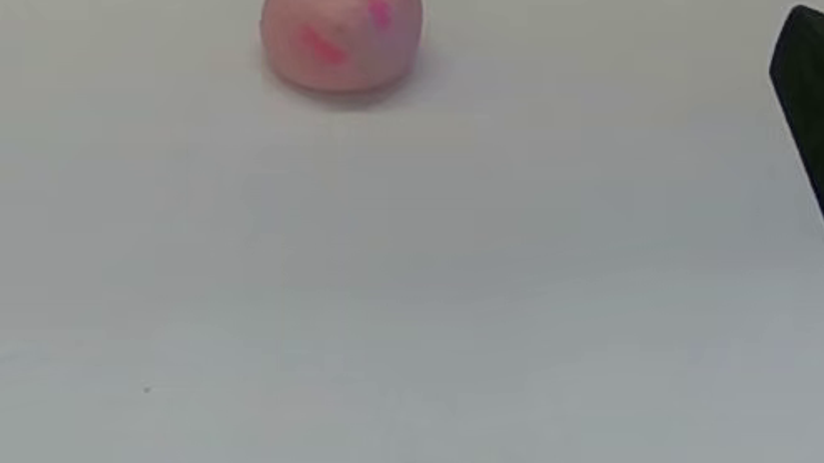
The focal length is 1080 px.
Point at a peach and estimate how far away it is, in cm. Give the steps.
Position in the image: (340, 17)
Endpoints: (260, 23), (421, 23)
Size in the image = 421 - 260 = 161 px
True size: about 6.1 cm
Distance = focal length * true size / size in the image = 1080 * 6.1 / 161 = 40.9 cm
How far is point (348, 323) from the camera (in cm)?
33.7
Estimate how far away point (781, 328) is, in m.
0.331
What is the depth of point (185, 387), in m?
0.320
